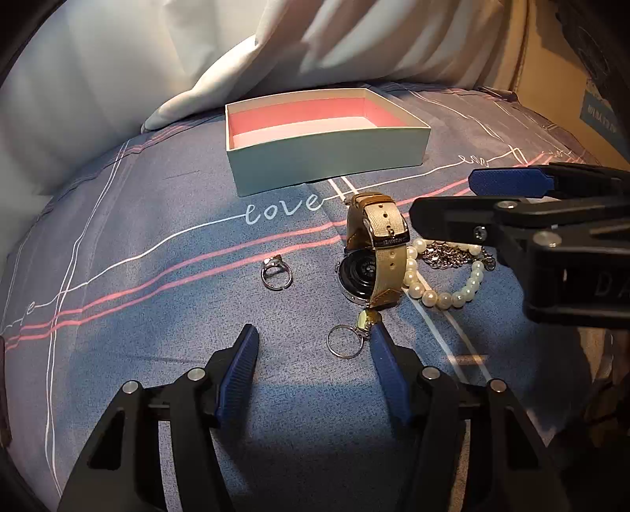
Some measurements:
- distance from camera to point <482, 242>, in centimeters? Digits only.
= 6.8
- Say which is more distant from the camera: point <314, 218> or point <307, 62>.
= point <307, 62>
- How much further away from here is point <186, 220> than point <469, 214>, in centimeters? Digits only.
= 11.0
- Find the distance between point <262, 416> and the camera. I need it in centimeters. Digits only.
= 9.5
- What's the depth to point <373, 463>, in centimeters? Digits only.
= 7.9
